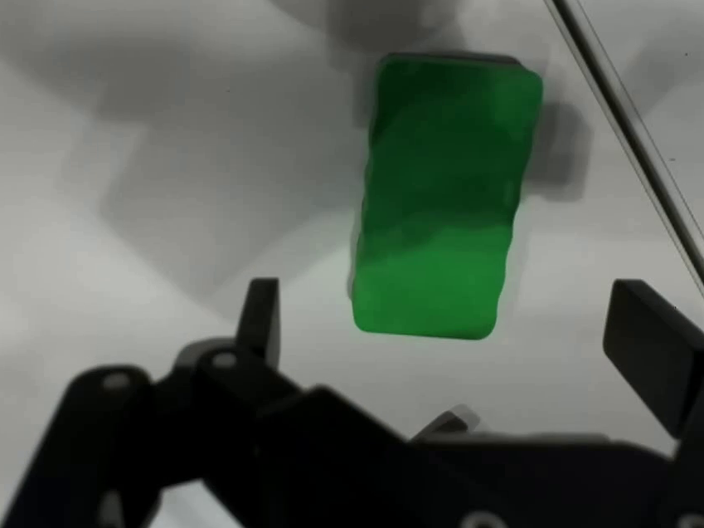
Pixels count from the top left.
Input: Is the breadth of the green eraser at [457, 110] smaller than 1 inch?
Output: No.
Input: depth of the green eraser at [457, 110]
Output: 19.8 centimetres.
